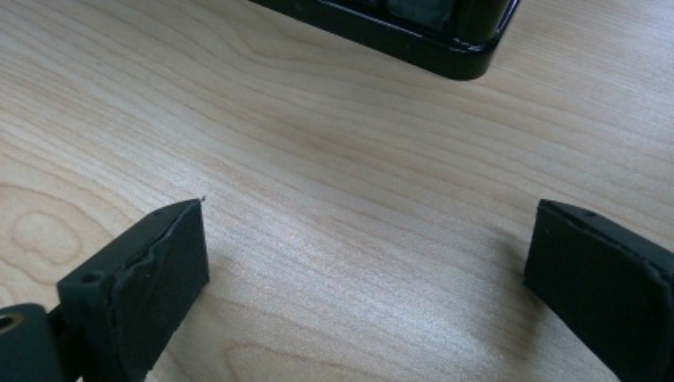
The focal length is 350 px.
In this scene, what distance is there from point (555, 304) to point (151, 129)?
0.131 metres

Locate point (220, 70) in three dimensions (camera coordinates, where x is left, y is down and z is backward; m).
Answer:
(0.045, -0.047, -0.134)

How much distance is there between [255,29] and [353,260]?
0.106 m

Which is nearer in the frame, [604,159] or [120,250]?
[120,250]

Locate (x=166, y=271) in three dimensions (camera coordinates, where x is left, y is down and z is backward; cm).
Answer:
(3.3, 1.6, -6.7)

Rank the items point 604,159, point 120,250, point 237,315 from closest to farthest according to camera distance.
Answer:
point 120,250
point 237,315
point 604,159

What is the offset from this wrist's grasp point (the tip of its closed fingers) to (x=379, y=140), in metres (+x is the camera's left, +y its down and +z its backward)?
(-0.006, -0.023, -0.005)

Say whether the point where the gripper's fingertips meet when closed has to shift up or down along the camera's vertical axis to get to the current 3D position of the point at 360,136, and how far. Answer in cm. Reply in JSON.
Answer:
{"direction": "up", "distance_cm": 2.5}

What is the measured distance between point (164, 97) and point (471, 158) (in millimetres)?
112

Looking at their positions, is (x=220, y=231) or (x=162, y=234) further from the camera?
(x=220, y=231)

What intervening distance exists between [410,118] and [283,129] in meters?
0.045

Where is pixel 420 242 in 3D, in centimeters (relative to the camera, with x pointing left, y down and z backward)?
(-2.5, 1.5, -10.1)

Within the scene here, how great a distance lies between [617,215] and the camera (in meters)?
0.104

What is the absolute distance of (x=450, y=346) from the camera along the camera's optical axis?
0.088 m

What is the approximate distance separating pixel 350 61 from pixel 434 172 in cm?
5.7

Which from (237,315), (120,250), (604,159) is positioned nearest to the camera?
(120,250)

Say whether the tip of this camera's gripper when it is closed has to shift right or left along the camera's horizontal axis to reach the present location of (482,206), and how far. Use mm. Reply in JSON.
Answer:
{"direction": "right", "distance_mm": 36}

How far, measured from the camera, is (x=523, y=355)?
0.087 m

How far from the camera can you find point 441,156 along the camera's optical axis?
0.115m

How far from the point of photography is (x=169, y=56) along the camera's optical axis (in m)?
0.138

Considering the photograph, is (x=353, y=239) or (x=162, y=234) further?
(x=353, y=239)

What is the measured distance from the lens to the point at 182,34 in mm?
144

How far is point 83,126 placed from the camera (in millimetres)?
123

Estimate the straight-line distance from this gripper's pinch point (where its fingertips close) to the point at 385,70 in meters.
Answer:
0.057

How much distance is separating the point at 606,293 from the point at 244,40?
143mm

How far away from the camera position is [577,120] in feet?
0.397

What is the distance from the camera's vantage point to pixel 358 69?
0.133 m
